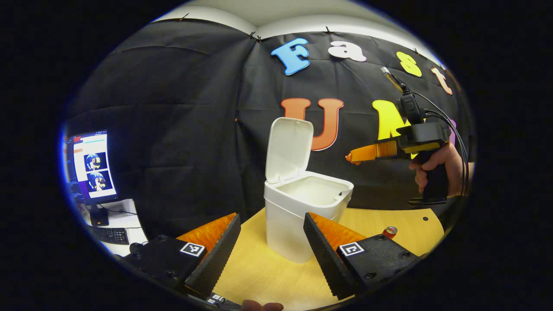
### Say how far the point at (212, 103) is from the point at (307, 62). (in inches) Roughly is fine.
23 inches

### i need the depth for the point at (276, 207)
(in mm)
298 millimetres

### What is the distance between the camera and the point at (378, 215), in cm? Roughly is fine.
50 centimetres

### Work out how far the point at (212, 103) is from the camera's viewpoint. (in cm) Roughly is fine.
61 centimetres

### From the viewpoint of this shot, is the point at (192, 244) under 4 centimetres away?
No

